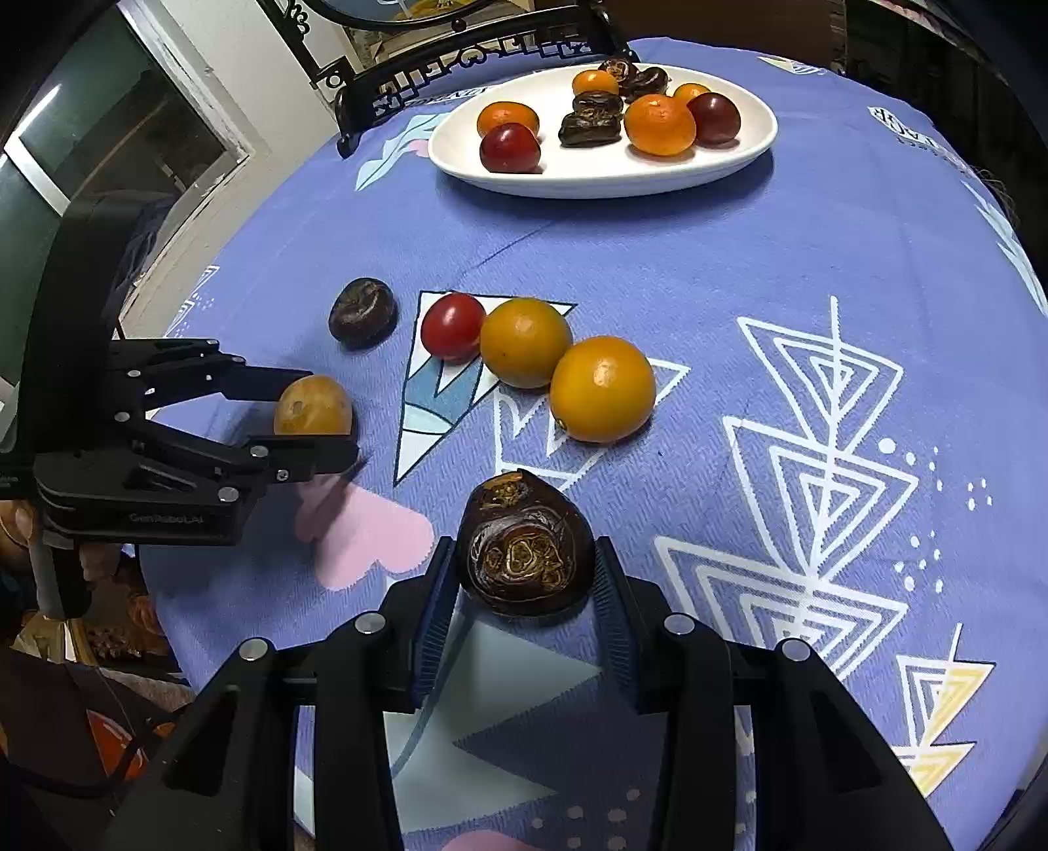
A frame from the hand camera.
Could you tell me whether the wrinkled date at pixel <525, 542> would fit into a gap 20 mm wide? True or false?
false
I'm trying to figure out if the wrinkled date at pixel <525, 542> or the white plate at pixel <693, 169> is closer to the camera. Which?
Going with the wrinkled date.
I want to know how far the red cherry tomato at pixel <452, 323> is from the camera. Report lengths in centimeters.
Depth: 16.7 cm.
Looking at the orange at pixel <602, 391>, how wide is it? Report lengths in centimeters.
3.5 cm wide.
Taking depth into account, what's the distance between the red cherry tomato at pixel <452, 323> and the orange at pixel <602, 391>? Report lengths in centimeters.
About 7.8 cm apart.
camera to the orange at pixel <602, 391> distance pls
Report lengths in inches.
Roughly 4.9 in from the viewpoint.
